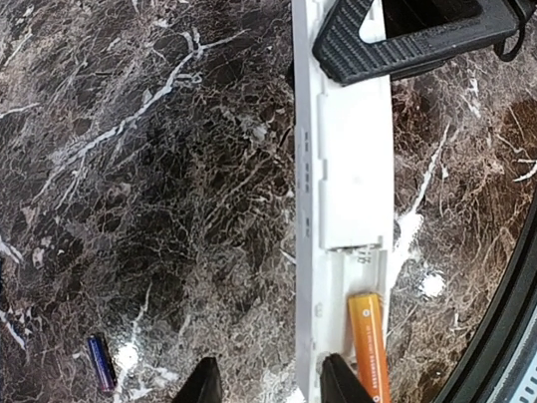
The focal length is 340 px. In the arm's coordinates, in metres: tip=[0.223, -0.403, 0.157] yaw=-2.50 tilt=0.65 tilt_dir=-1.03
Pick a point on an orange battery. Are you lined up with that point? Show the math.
Orange battery: pixel (366, 316)
Where the gripper would land if it went straight down: (254, 311)
Error right in the image ≈ 0.032 m
Error up in the image ≈ 0.013 m
Image right, in the arm's axes = (cos(yaw), sin(yaw)) = (cos(-2.50), sin(-2.50)) = (-0.801, -0.598)
Image up, in the arm's axes = (-sin(yaw), cos(yaw)) = (0.598, -0.801)
Move = error right · image right + error up · image up = 0.032 · (-0.801, -0.598) + 0.013 · (0.598, -0.801) = (-0.018, -0.030) m
Goal = tip + move = (0.223, -0.403) + (-0.018, -0.030) = (0.205, -0.433) m
Distance to move = √((-0.018)² + (-0.030)²) = 0.035 m
Lined up (within 0.02 m)? 0.035 ≥ 0.02, so no
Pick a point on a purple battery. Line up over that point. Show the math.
Purple battery: pixel (98, 349)
Where the gripper would land if it went straight down: (254, 311)
Error right in the image ≈ -0.115 m
Error up in the image ≈ -0.033 m
Image right, in the arm's axes = (cos(yaw), sin(yaw)) = (cos(-2.50), sin(-2.50)) = (-0.801, -0.598)
Image up, in the arm's axes = (-sin(yaw), cos(yaw)) = (0.598, -0.801)
Move = error right · image right + error up · image up = -0.115 · (-0.801, -0.598) + (-0.033) · (0.598, -0.801) = (0.072, 0.095) m
Goal = tip + move = (0.223, -0.403) + (0.072, 0.095) = (0.295, -0.308) m
Distance to move = √(0.072² + 0.095²) = 0.119 m
Lined up to begin with (within 0.02 m)? 0.119 ≥ 0.02, so no
